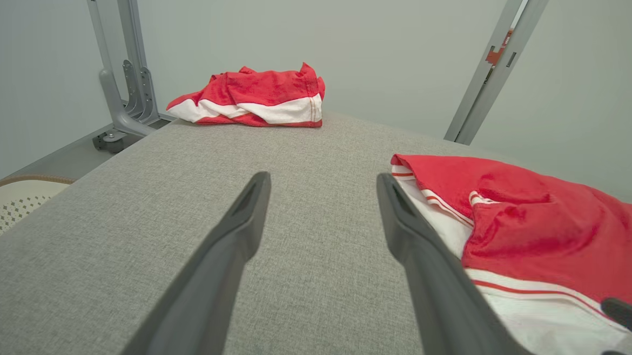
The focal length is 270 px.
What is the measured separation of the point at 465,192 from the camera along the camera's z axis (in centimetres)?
27.2

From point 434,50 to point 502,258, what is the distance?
0.571 metres

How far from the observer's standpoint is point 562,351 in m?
0.182

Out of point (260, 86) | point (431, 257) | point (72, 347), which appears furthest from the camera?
point (260, 86)

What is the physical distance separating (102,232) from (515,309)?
33.3cm

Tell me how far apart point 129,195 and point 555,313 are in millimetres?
378

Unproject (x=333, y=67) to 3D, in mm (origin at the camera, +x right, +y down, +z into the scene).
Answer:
(48, -302, 704)

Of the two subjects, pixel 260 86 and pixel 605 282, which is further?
pixel 260 86

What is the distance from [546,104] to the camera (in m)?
0.631

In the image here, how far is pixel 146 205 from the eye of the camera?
23.8 cm

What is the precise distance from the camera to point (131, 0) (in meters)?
0.719

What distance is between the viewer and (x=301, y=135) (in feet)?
1.205

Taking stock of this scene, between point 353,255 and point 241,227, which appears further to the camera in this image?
point 353,255

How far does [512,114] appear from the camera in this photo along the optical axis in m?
0.664

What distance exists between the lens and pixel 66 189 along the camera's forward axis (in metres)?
0.252

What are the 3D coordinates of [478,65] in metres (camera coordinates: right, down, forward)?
(0.394, -0.274, 0.619)

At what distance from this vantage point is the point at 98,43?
0.691 m

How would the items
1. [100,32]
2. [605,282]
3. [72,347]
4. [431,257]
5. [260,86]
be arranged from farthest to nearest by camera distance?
1. [100,32]
2. [260,86]
3. [605,282]
4. [72,347]
5. [431,257]

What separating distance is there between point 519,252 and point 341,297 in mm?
157

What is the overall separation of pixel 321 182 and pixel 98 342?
8.47 inches

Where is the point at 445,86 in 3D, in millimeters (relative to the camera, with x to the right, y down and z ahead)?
(334, -236, 662)

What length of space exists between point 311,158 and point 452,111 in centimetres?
54.9

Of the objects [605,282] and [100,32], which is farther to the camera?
[100,32]
